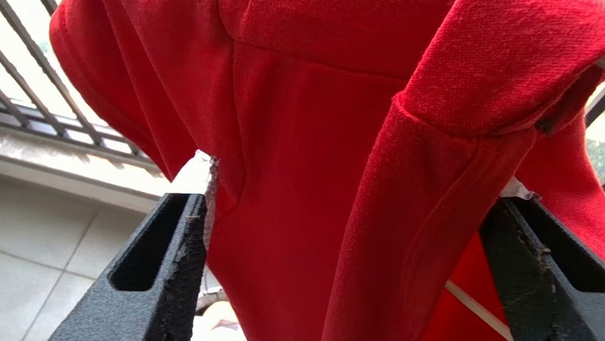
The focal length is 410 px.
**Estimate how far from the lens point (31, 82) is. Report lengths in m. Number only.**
1.18

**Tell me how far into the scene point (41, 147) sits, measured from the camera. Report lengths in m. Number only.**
1.32

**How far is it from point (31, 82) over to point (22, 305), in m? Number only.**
0.72

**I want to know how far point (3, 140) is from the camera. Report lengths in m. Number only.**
1.34

